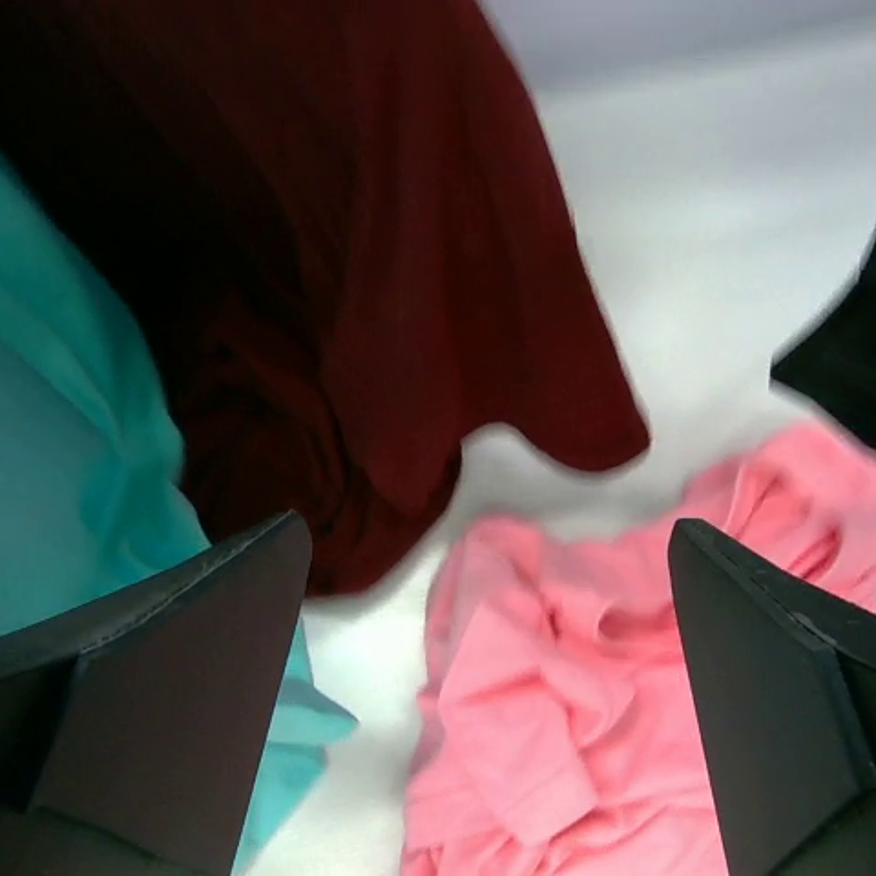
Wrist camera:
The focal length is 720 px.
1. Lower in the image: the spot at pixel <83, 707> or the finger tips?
the spot at pixel <83, 707>
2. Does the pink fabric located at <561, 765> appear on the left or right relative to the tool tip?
right
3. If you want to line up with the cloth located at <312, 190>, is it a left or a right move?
left
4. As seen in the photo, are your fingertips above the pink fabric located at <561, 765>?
yes
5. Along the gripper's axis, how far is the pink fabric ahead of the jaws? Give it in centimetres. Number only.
2.9
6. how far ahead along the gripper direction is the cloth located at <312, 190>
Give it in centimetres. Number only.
21.1
